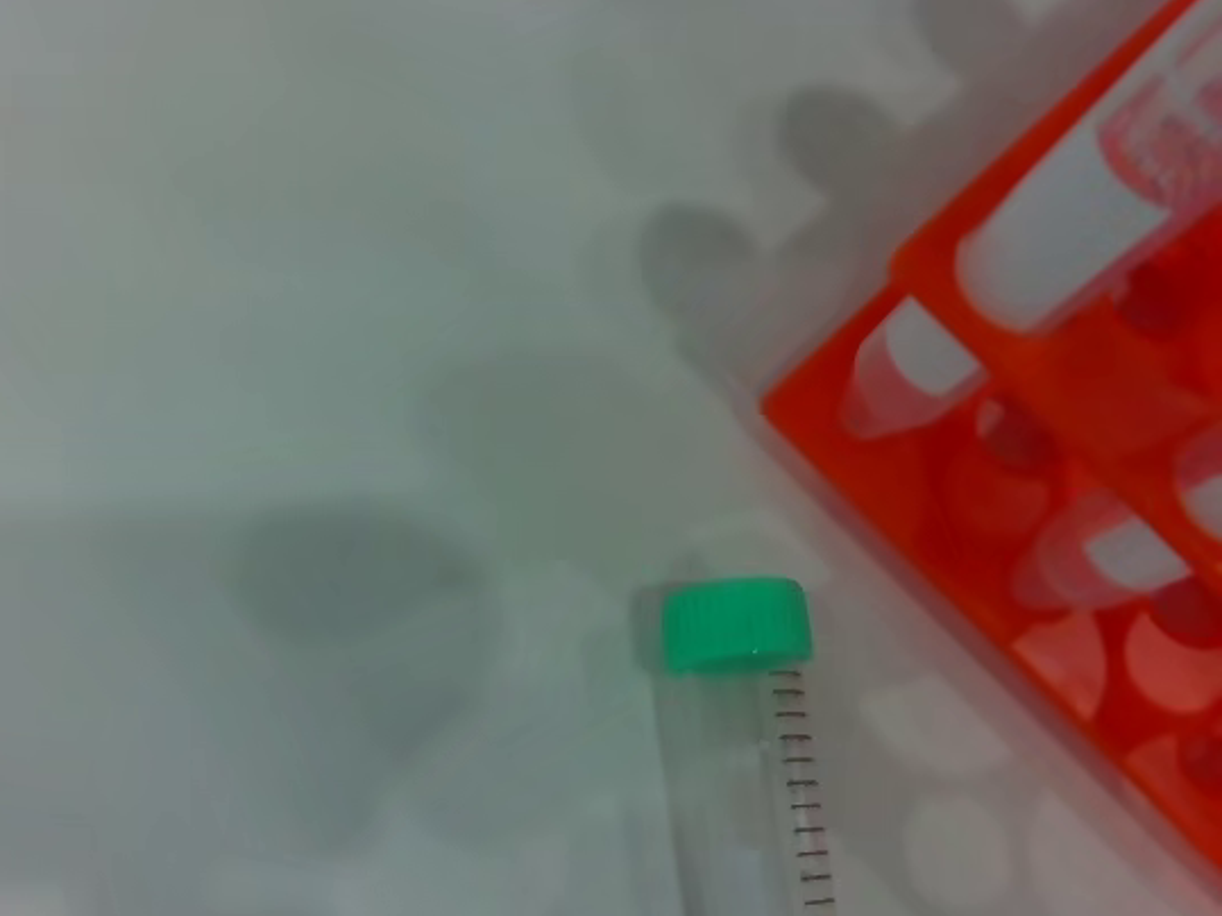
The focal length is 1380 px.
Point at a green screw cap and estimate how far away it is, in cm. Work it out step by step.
Position in the image: (726, 626)
Edges: (662, 632), (809, 619)
Apparent size = √((809 - 662)² + (632 - 619)²) = 148 px
True size ≈ 2.1 cm
Depth = focal length × true size / apparent size = 1380 × 2.1 / 148 = 19.6 cm
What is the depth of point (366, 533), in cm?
20.4
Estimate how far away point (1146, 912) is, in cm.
20.8
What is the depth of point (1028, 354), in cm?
16.4
